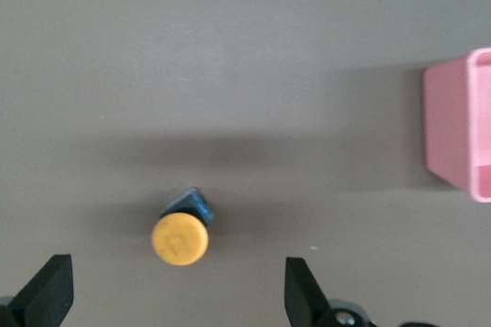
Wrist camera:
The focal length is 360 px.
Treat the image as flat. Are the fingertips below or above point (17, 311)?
In the image, the fingertips are above point (17, 311).
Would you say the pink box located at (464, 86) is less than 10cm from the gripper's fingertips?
No.
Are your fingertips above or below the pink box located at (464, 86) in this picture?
The fingertips appear below the pink box located at (464, 86) in the picture.
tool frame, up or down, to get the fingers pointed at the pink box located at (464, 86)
It's up.
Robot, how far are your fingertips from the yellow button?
Close to 9cm.
